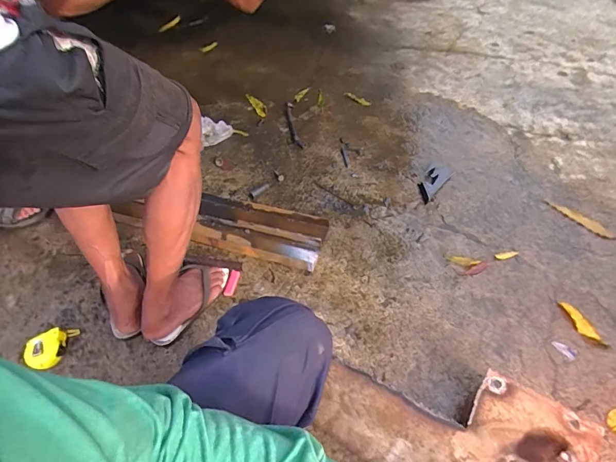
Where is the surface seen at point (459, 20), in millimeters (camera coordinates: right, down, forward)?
(954, -1323, 2427)

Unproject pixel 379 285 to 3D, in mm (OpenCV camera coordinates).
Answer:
(177, 136, 958)

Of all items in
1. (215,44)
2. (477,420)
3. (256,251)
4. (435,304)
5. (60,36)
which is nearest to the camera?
(60,36)

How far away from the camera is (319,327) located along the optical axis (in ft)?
1.78

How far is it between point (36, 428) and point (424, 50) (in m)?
2.24

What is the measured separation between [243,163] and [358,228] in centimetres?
46.3

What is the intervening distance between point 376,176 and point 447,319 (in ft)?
1.77

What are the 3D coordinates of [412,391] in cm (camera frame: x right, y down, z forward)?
(21.2, 32.6, 78.5)

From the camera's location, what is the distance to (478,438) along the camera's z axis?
661 mm

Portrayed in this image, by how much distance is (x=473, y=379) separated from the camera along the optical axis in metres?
0.80

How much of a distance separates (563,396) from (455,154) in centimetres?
84.7

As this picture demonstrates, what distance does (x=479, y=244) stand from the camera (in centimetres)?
106.0

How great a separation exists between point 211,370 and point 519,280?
2.717 ft

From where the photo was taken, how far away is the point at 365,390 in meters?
0.73

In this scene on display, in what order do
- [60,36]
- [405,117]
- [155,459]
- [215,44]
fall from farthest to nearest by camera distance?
1. [215,44]
2. [405,117]
3. [60,36]
4. [155,459]

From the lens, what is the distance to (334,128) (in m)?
1.48

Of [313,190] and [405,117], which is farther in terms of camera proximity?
[405,117]

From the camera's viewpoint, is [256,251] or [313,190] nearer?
[256,251]

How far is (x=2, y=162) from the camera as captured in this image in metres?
0.38

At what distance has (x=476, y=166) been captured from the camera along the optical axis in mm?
1320

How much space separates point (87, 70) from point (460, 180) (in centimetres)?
112.4

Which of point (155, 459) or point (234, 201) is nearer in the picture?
point (155, 459)

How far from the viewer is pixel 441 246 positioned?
106.2 cm
